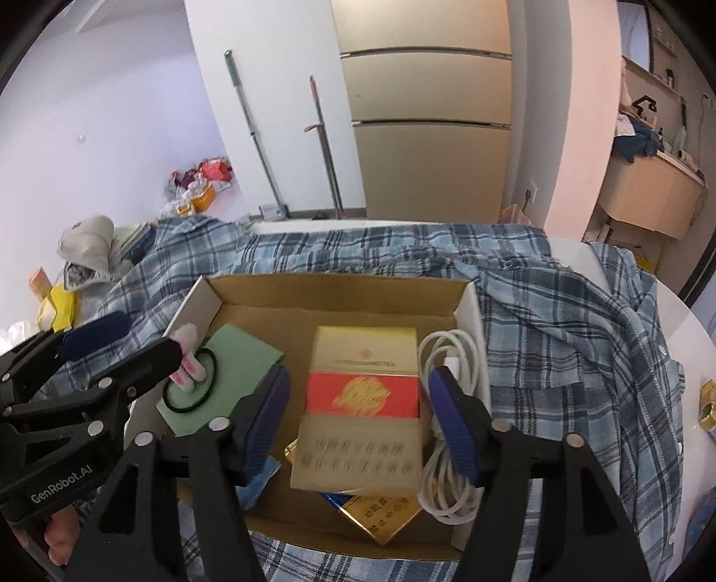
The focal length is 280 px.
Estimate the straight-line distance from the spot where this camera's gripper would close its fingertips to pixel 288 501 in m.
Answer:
0.105

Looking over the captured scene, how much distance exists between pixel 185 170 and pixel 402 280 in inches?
125.22

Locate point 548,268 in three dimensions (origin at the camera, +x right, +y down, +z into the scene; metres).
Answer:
(0.187, -0.030, 0.220)

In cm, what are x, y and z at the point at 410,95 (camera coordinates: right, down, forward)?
(16.3, -62.1, 66.1)

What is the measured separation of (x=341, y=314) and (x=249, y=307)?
0.305 feet

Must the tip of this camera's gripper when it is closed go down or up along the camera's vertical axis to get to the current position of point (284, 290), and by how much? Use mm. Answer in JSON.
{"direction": "up", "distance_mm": 44}

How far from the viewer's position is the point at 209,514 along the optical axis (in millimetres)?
40

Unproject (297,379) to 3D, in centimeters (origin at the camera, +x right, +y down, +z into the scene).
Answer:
(-4.5, 6.1, 20.1)

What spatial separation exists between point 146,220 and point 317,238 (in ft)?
9.032

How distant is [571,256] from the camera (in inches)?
9.99

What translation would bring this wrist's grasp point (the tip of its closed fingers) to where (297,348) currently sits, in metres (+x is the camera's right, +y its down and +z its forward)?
(-0.050, 0.004, 0.090)

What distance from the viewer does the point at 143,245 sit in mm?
376

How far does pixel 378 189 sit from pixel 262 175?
95.0 centimetres

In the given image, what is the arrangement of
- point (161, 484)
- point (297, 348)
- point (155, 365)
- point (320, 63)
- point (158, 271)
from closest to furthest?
point (161, 484) < point (155, 365) < point (297, 348) < point (158, 271) < point (320, 63)

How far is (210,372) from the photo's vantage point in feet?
0.568

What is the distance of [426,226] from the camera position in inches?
12.13

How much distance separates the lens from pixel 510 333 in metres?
0.204

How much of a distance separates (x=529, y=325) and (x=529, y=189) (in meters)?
1.247

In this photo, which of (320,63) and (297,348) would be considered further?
(320,63)

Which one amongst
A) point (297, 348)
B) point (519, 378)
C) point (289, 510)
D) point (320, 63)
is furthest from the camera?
point (320, 63)

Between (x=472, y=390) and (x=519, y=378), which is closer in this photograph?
(x=472, y=390)

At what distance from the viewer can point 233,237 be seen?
33.8 cm

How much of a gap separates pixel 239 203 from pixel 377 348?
2355mm

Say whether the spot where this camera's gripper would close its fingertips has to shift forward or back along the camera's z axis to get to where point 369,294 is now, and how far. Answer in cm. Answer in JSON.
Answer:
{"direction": "forward", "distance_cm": 9.0}

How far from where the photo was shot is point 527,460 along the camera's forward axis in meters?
0.057

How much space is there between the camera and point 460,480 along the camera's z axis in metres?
0.113
